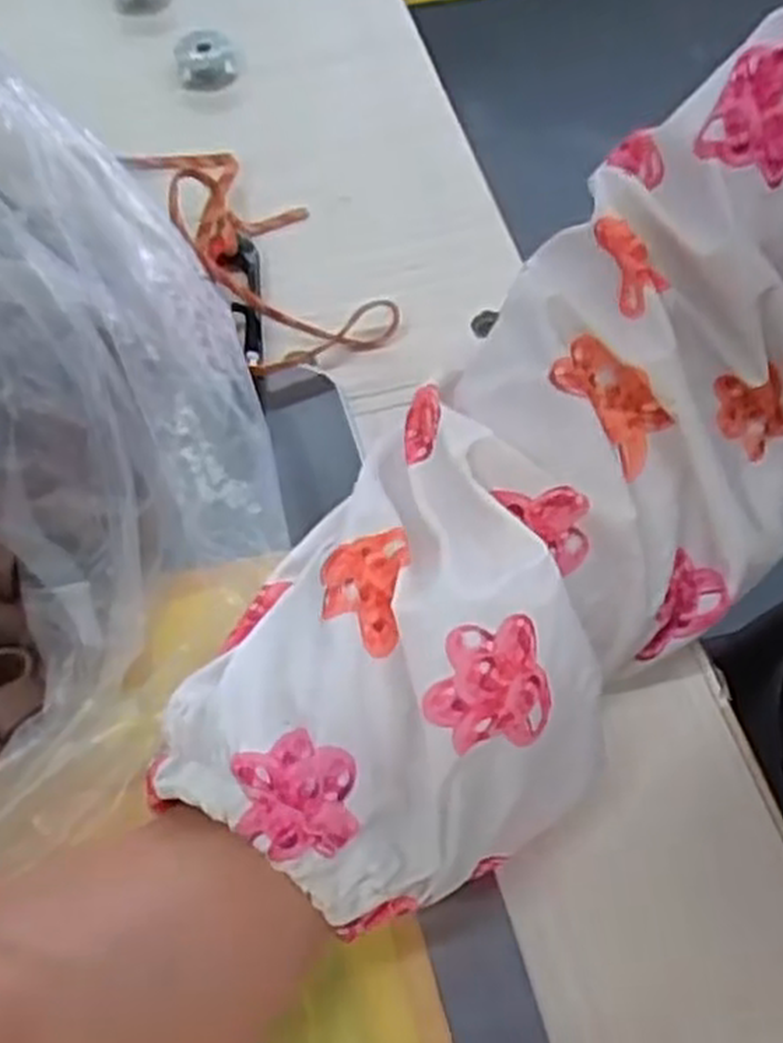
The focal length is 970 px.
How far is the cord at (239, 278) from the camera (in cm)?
35.3
